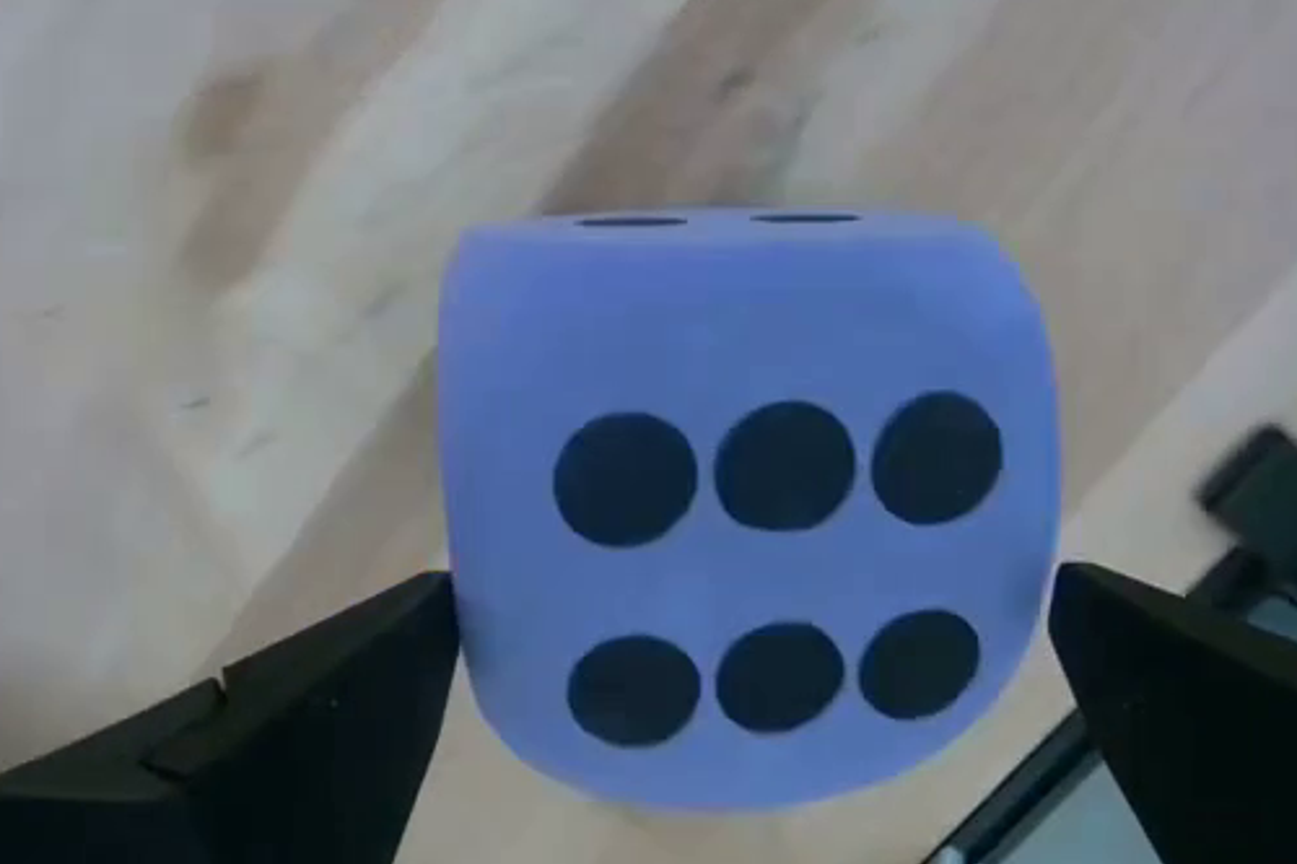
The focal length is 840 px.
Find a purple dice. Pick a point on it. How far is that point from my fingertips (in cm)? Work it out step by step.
Where the fingertips would meet: at (751, 594), depth: about 11.0 cm
Purple dice: at (750, 403), depth: about 9.1 cm
Forward = object depth - fingertip depth = 9.1 - 11.0 = -1.9 cm
Right of the fingertips: about -0.2 cm
Down from the fingertips: about -2.4 cm
Total distance = sqrt(forward^2 + right^2 + down^2) = sqrt((-1.9)^2 + (-0.2)^2 + (-2.4)^2) = 3.1 cm
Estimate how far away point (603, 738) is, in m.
0.099
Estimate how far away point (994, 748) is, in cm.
21.5
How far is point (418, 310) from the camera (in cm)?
15.8
